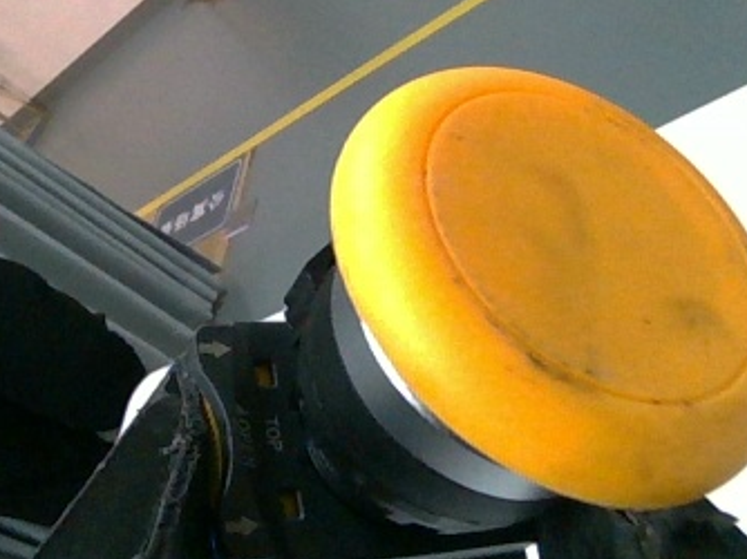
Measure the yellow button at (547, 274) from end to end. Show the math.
True size ≈ 4.0 cm
Endpoints: (377, 105), (741, 468)
Apparent size = √((741 − 377)² + (468 − 105)²) = 514 px
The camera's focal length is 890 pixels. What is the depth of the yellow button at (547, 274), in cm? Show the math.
Distance from the camera = focal length × true size ÷ apparent size = 890 × 4.0 ÷ 514 = 6.9 cm
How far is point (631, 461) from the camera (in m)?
0.064
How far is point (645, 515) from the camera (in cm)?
7.3
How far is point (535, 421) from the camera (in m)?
0.063
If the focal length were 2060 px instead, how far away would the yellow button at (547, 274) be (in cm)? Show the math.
Distance from the camera = focal length × true size ÷ apparent size = 2060 × 4.0 ÷ 514 = 16.0 cm
